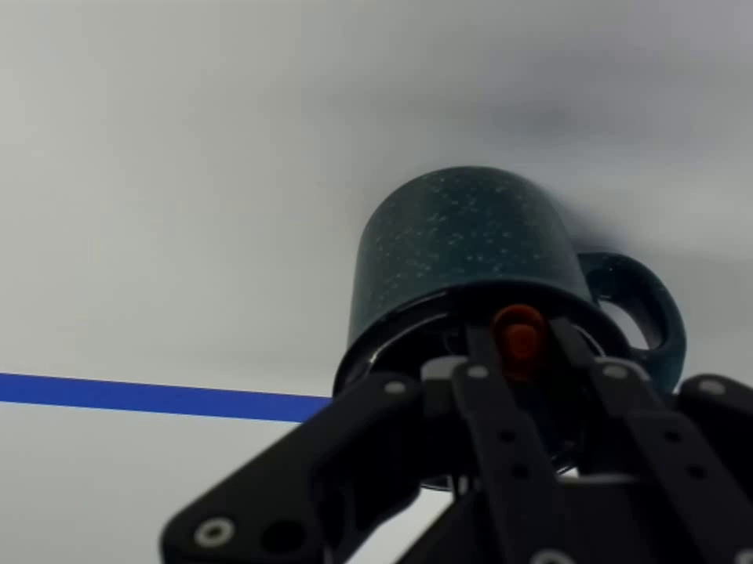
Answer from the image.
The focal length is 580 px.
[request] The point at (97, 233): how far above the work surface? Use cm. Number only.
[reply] 0.0
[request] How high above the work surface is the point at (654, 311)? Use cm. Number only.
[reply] 4.6
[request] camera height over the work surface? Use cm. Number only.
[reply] 22.3
